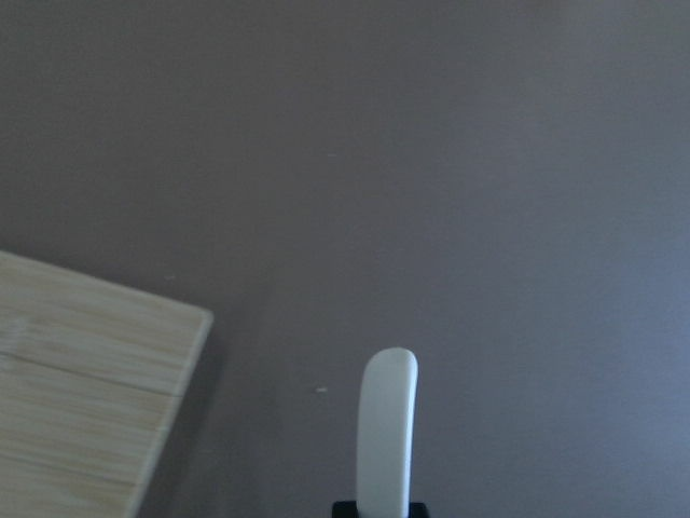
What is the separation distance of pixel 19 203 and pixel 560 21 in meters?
0.339

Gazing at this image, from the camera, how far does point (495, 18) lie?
1.051ft

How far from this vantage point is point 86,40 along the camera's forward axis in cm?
23.4

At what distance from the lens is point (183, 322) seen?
0.664ft

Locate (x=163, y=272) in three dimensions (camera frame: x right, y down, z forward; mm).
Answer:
(-78, 4, 214)

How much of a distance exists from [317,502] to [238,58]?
0.213 m

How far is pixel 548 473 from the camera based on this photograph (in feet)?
0.799

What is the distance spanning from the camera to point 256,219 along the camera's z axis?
0.768ft

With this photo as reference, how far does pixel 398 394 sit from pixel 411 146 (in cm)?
16.2

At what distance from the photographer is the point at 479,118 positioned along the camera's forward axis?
0.293m

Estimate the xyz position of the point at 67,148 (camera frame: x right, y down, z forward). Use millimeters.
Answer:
(-120, -49, 217)

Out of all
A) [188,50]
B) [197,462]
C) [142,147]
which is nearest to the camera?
[197,462]

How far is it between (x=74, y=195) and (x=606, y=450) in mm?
282

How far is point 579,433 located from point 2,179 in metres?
0.291

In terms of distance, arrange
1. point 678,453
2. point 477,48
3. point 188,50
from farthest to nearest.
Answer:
point 477,48 > point 678,453 > point 188,50

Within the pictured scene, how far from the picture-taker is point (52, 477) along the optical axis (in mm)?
173

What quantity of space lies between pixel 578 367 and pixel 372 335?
117mm

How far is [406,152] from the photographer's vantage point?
0.271 m

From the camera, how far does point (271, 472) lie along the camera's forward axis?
20.5cm

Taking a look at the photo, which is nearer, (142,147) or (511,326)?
(142,147)

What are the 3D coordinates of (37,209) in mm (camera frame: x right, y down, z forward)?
(-127, -21, 206)

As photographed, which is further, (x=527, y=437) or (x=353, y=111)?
(x=353, y=111)
